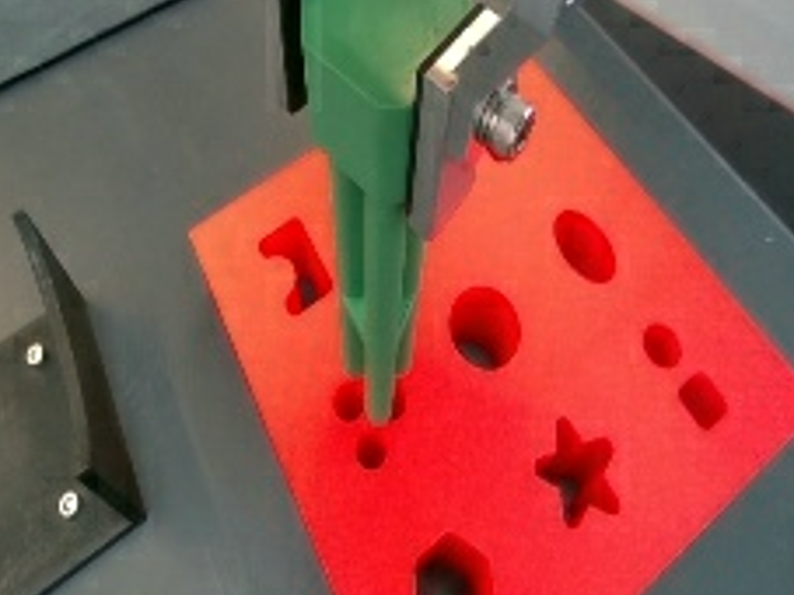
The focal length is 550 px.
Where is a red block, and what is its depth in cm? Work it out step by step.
Pixel: (582, 400)
Edges: (288, 482), (730, 297)
Apparent span = sqrt((730 - 288)^2 + (482 - 297)^2) = 479 px
Real span ≈ 23.3 cm
Distance from the camera = focal length * real span / apparent span = 550 * 23.3 / 479 = 26.8 cm
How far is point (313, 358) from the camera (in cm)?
27.1
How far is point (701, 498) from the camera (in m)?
0.238
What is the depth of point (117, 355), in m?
0.329
